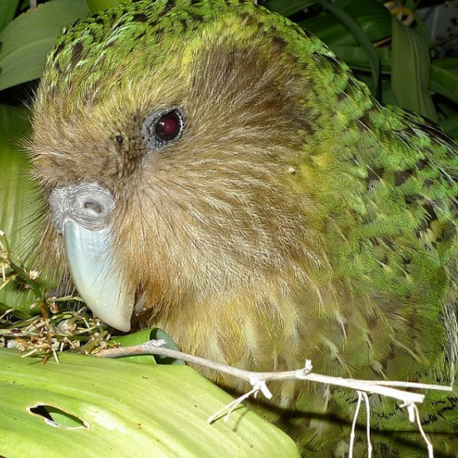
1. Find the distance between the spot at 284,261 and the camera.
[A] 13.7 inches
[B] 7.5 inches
A
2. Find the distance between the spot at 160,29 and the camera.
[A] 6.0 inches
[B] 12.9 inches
B
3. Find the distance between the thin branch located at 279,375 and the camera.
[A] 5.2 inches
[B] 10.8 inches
B
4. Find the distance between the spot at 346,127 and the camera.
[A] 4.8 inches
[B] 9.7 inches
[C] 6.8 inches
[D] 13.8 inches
D
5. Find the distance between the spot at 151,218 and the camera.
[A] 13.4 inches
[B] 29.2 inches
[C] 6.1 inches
A
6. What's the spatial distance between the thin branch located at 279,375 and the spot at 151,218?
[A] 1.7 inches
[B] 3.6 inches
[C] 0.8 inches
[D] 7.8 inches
B
